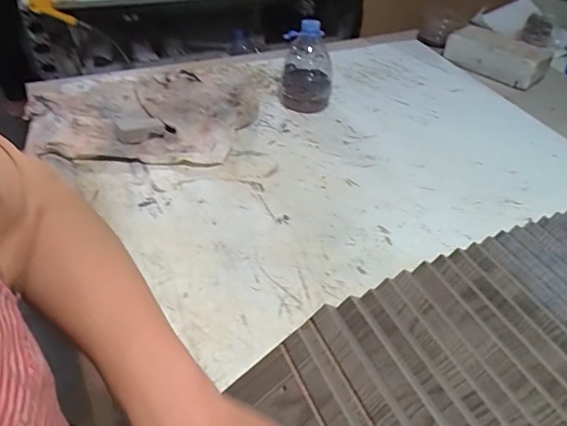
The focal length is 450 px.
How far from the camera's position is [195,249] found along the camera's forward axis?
22.66 inches

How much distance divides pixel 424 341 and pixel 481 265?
0.357 ft

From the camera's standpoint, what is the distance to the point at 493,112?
0.92 m

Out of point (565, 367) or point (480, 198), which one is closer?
point (565, 367)

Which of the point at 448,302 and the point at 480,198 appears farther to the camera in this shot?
the point at 480,198

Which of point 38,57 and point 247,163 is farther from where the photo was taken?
point 38,57

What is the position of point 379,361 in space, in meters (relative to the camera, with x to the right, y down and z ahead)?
(0.074, 0.115, 0.349)

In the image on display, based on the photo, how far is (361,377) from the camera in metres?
0.34

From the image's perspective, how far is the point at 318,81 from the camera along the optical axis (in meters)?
0.89

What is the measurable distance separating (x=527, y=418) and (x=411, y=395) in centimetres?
8.3

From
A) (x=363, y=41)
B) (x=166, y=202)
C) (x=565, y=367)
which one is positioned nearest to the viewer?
(x=565, y=367)

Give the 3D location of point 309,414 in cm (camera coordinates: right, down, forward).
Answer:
(1.9, 15.0, 33.6)

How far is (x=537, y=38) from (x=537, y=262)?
103.5 cm

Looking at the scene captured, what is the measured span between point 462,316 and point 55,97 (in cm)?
73.9

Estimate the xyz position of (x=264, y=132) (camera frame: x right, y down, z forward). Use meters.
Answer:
(-0.034, -0.143, 0.805)

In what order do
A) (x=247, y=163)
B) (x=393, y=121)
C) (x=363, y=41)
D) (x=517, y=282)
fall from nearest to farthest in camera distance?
(x=517, y=282), (x=247, y=163), (x=393, y=121), (x=363, y=41)

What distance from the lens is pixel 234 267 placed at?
1.831 feet

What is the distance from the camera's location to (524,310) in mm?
389

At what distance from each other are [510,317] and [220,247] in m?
0.34

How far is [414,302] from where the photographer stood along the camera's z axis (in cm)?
39.0

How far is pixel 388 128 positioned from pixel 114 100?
0.52 meters

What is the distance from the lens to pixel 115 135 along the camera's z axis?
74.5 cm

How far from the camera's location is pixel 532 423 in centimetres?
31.9
